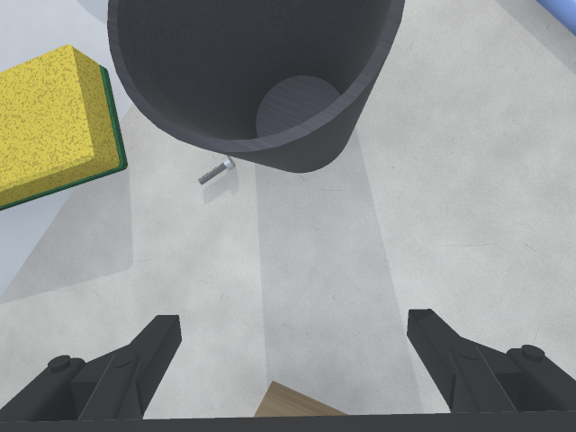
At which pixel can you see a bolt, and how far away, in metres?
(218, 169), 0.175 metres

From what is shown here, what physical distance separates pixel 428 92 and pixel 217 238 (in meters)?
0.133

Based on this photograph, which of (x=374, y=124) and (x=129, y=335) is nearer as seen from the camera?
(x=374, y=124)

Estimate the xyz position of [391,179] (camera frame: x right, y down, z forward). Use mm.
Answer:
(52, -18, 162)

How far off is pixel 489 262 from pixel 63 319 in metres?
0.236

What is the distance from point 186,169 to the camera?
0.603 ft

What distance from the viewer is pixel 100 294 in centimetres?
19.1

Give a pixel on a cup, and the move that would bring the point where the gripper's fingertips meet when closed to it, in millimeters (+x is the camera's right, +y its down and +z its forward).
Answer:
[254, 72], offset (-18, -103, 51)

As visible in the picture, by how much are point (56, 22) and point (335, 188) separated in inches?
8.14

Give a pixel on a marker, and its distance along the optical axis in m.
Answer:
(562, 12), 0.144 m

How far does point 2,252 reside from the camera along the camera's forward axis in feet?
0.676

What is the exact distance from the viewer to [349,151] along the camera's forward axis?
167 millimetres

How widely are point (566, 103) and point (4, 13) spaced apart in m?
0.332

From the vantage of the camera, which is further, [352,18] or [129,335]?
[129,335]

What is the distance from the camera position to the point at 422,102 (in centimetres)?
16.1

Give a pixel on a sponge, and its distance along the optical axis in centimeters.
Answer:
(56, 126), 16.8 centimeters

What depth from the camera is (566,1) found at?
141 millimetres

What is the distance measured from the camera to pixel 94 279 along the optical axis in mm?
192

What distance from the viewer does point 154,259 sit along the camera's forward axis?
0.608 ft

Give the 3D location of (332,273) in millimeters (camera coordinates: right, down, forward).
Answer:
(23, 29, 166)

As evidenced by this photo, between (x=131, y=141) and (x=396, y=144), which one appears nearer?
(x=396, y=144)
